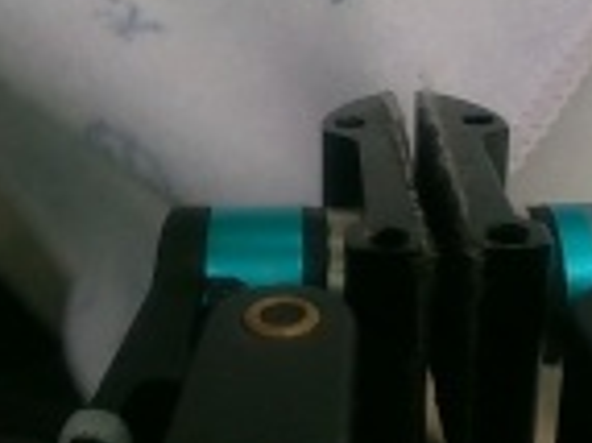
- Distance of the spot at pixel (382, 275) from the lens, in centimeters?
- 8.1 centimeters
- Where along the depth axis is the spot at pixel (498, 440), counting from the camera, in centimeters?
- 8.4 centimeters
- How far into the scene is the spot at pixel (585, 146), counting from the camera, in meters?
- 0.137 meters
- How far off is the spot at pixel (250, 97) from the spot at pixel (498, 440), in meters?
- 0.068 meters
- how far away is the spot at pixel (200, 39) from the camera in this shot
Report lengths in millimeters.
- 140 millimeters
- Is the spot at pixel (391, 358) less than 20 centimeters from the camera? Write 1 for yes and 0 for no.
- 1
